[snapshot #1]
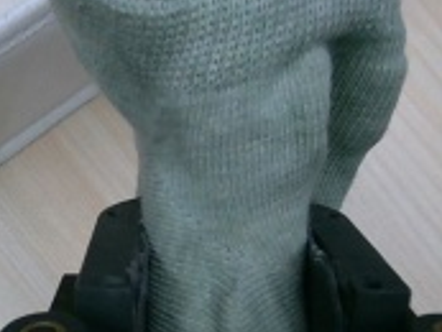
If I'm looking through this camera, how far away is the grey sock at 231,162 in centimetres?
7.7

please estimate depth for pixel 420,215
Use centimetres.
28.7

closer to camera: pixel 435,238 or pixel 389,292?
pixel 389,292

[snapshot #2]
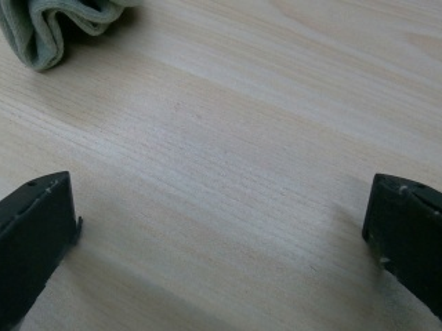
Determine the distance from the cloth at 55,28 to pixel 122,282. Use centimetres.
9.4

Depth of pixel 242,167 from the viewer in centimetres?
10.8

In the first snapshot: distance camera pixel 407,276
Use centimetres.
28.2

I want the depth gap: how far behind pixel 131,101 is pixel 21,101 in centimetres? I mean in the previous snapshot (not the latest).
13.6

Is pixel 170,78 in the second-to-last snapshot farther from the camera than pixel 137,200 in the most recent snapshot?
No

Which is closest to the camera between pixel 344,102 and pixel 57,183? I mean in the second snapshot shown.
pixel 57,183

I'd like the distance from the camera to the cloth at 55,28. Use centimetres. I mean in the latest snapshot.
10.6

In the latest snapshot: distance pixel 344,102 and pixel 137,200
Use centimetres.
8.9

